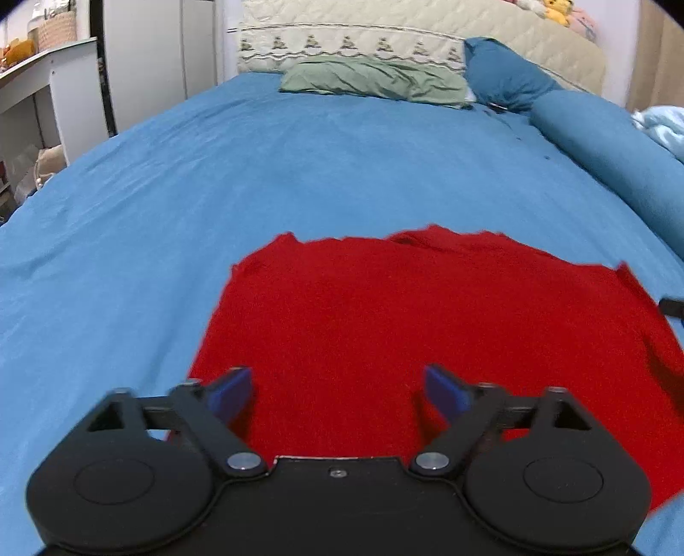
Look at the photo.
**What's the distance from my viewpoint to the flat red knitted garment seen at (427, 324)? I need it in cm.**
The flat red knitted garment seen at (427, 324) sits about 20.3 centimetres away.

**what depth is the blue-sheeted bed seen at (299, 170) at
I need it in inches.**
15.0 inches.

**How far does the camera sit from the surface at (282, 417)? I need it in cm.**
It's 15.2 centimetres away.

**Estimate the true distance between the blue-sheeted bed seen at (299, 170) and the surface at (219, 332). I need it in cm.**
My estimate is 26.6 centimetres.

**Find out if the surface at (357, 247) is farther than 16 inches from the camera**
no

